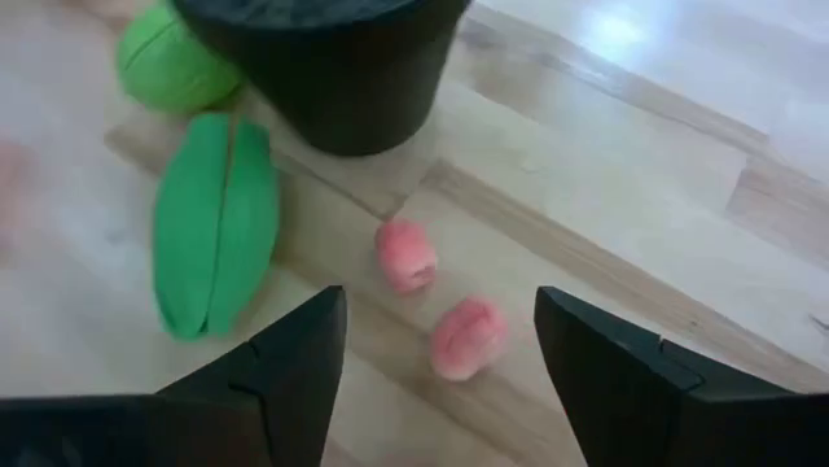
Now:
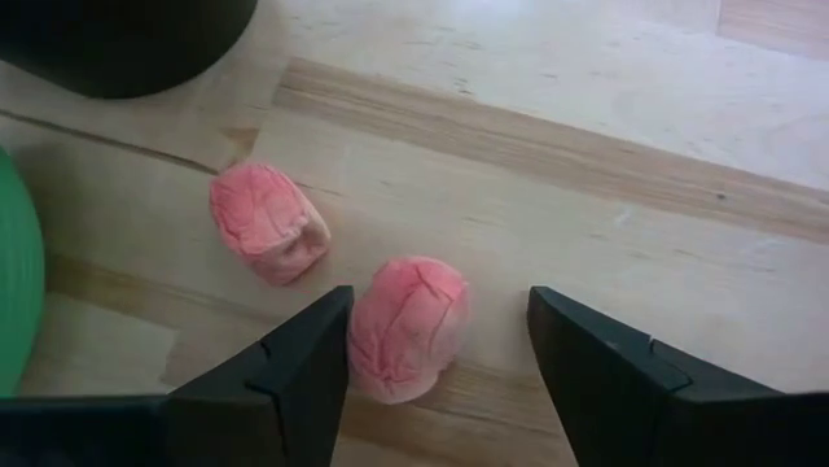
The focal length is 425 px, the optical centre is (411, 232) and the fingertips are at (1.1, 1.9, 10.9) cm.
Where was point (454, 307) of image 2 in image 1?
[502, 333]
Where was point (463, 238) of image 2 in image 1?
[516, 298]
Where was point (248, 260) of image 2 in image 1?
[389, 276]
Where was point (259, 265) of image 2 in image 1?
[394, 280]
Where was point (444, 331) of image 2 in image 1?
[493, 345]
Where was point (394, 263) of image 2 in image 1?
[470, 299]
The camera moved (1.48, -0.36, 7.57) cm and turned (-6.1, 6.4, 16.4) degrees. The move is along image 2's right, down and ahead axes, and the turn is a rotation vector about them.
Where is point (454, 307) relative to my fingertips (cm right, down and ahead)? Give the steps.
Same point in image 1: (502, 333)
Lens distortion: small
Without the rotation = (502, 333) rotated by (6.1, -6.4, -16.4) degrees = (470, 263)
Disparity in y = 263 − 307 = -44 px
Pixels from centre = 263 − 232 = 31 px
Depth = (focal length × move down − pixels from centre × move ahead) / disparity = (425 × (-0.36) − 31 × 7.57) / (-44) = (-153 − 234.67) / (-44) = -387.67 / (-44) = 8.8 cm
Right of the camera = (x − centre x) × depth / focal length = (454 − 411) × 8.8 / 425 = 0.9 cm
Down from the camera = (y − centre y) × depth / focal length = (307 − 232) × 8.8 / 425 = 1.6 cm
Offset = (right, down, depth) − fingertips = (0.9, 1.6, 8.8) − (1.1, 1.9, 10.9) = (-0.2, -0.3, -2.1) cm
Between the fingers? maybe
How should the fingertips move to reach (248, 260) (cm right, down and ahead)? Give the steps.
Same point in image 1: (389, 276)
Lens distortion: small
Without the rotation = (389, 276) rotated by (6.1, -6.4, -16.4) degrees = (349, 243)
Disparity in x = 349 − 248 = 101 px
Pixels from centre = 349 − 411 = -62 px
Depth = (focal length × move right − pixels from centre × move ahead) / disparity = (425 × 1.48 − (-62) × 7.57) / 101 = (629 − (-469.34)) / 101 = 1098.34 / 101 = 10.9 cm
Right of the camera = (x − centre x) × depth / focal length = (248 − 411) × 10.9 / 425 = -4.2 cm
Down from the camera = (y − centre y) × depth / focal length = (260 − 232) × 10.9 / 425 = 0.7 cm
Offset = (right, down, depth) − fingertips = (-4.2, 0.7, 10.9) − (1.1, 1.9, 10.9) = (-5.3, -1.2, 0.0) cm
Between the fingers? no
